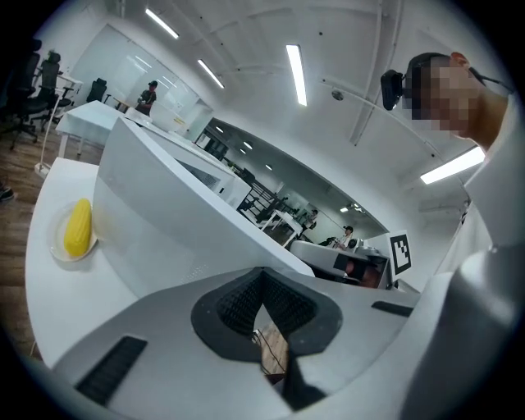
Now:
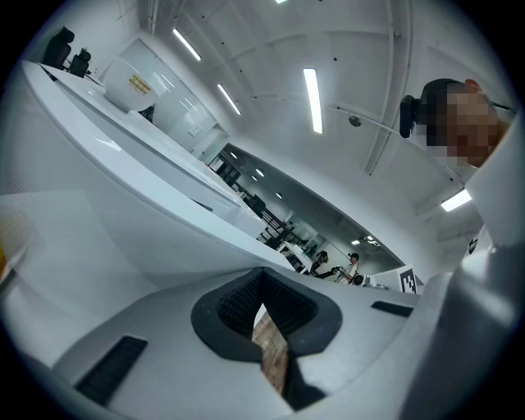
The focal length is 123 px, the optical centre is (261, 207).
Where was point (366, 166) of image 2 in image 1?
[351, 138]
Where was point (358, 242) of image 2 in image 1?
[346, 209]
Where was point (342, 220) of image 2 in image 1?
[330, 189]
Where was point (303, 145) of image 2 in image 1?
[290, 117]
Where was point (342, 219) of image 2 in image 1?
[330, 188]
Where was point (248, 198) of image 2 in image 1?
[239, 172]
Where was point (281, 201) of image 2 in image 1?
[271, 173]
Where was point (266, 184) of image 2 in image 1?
[254, 156]
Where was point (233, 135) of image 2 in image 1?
[217, 109]
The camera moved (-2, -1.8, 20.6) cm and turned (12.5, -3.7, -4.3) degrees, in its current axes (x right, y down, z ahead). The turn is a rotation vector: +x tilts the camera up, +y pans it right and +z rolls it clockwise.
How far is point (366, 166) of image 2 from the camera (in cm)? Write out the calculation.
In image 1: (351, 138)
Lens distortion: too large to triangulate
Estimated depth ~ 237.6 cm
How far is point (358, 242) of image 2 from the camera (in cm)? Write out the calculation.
In image 1: (346, 209)
Lens distortion: too large to triangulate
Estimated depth ~ 396.7 cm
